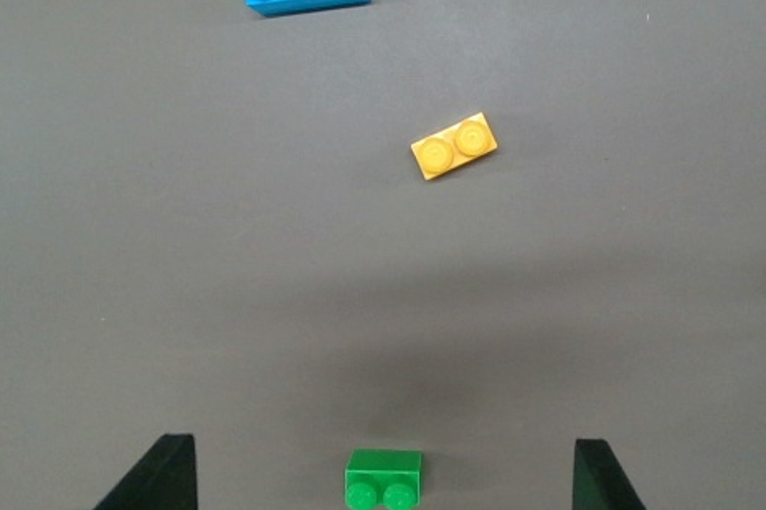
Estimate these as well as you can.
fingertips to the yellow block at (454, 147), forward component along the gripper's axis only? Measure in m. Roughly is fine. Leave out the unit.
0.35
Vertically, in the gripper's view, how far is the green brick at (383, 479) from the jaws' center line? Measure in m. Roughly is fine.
down 0.19
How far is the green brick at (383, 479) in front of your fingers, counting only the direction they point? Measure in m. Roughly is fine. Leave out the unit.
0.35
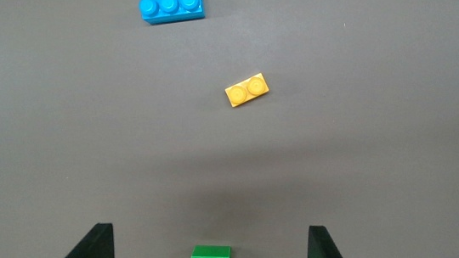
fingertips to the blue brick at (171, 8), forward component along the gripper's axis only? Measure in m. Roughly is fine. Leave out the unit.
0.35
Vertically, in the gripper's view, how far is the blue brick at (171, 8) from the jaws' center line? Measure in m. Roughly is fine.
up 0.18
